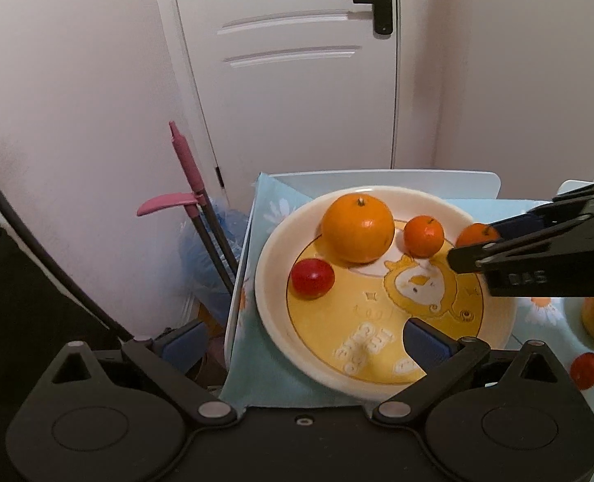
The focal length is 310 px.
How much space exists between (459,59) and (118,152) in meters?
1.092

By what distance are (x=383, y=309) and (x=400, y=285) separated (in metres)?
0.028

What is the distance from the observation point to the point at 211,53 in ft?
3.062

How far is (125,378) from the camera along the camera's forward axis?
0.267 ft

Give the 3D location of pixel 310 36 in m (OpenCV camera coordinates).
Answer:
(0.042, -0.713, 0.891)

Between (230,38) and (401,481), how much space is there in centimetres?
117.8

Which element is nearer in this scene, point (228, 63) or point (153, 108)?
point (153, 108)

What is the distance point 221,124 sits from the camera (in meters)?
1.150

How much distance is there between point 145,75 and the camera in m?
0.784

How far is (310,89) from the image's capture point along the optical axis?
1039 mm

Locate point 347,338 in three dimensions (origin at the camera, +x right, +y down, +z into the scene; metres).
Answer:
(0.036, 0.070, 0.210)

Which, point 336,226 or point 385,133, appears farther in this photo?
point 385,133

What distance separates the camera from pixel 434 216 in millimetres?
267

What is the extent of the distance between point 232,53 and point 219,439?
1163 millimetres

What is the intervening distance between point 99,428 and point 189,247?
36.57 inches

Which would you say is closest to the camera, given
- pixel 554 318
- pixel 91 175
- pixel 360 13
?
pixel 554 318

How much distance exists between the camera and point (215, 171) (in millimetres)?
1311

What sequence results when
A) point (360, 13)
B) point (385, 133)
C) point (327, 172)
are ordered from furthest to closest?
point (385, 133) → point (360, 13) → point (327, 172)

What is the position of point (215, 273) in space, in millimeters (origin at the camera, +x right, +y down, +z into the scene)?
(-236, 93, 858)

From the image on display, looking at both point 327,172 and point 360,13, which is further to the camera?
point 360,13

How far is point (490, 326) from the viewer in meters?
0.183

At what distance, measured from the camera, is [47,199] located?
1.488 feet

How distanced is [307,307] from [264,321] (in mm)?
47
